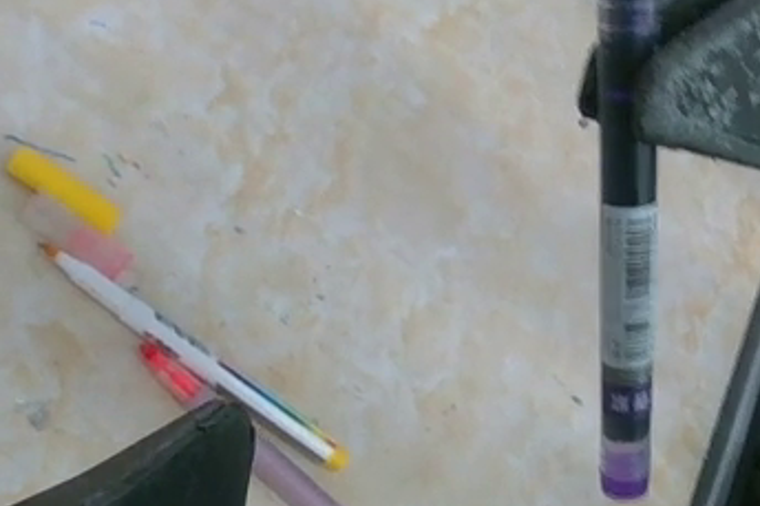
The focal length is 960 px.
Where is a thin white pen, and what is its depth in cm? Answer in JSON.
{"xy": [120, 301], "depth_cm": 33.9}
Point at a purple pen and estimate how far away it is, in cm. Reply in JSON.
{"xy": [310, 500], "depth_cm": 35.6}
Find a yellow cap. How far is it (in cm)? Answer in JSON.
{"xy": [36, 169], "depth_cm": 33.8}
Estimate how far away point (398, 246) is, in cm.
43.8
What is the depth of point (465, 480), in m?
0.413
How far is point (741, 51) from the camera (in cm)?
14.8
